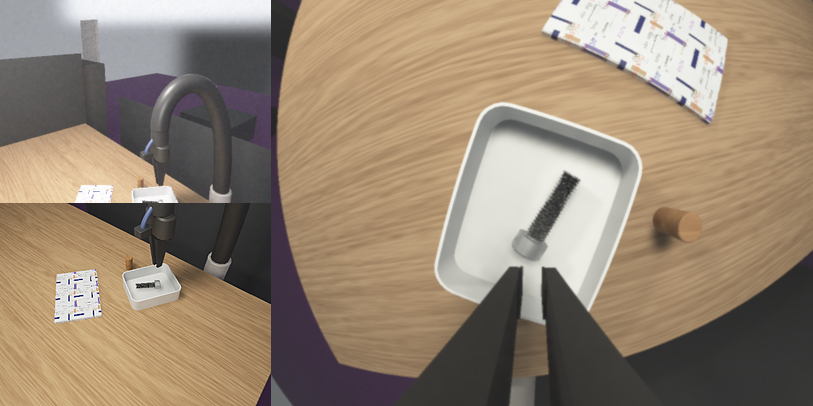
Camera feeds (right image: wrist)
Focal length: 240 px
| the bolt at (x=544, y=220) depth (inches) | 8.4 |
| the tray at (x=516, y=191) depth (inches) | 9.2 |
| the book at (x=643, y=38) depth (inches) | 8.3 |
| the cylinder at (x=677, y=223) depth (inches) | 7.3 |
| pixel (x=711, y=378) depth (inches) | 15.5 |
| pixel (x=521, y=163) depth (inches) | 9.1 |
